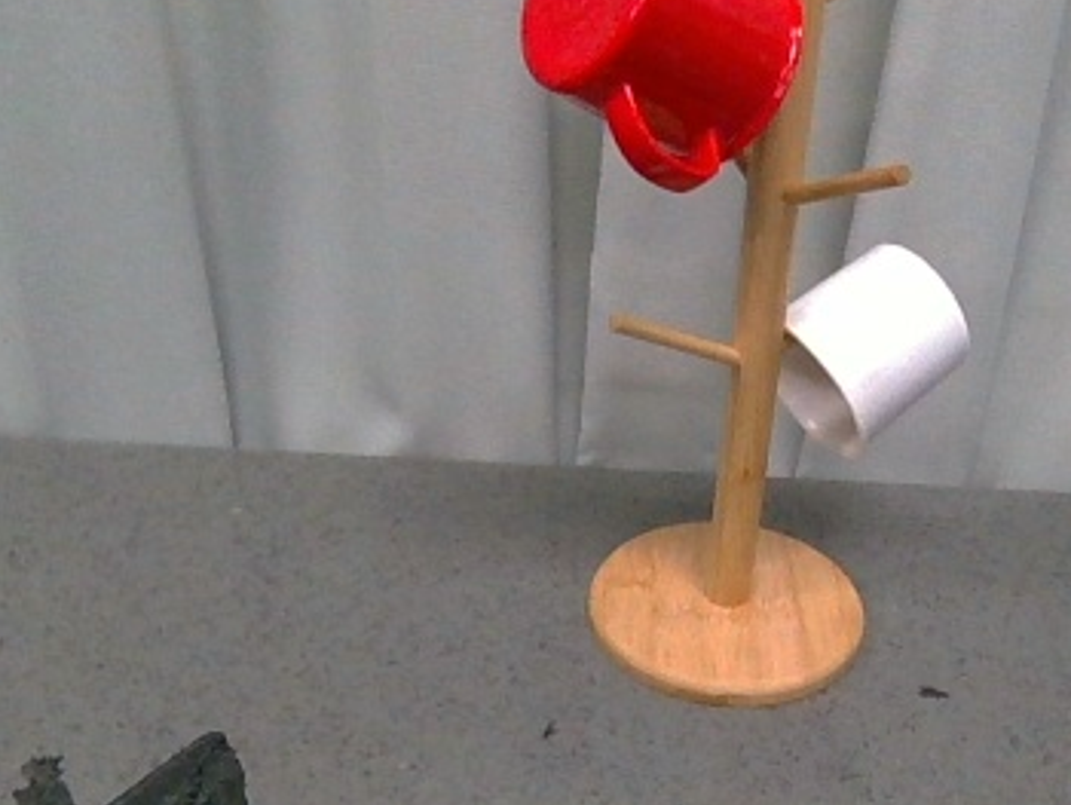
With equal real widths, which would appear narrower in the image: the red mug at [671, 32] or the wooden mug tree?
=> the wooden mug tree
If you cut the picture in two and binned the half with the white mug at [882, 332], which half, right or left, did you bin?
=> right
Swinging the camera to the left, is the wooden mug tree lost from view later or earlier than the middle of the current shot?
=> earlier
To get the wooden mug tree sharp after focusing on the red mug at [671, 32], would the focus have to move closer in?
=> no
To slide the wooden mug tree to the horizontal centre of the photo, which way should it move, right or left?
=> left
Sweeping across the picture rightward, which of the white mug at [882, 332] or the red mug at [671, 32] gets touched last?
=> the white mug
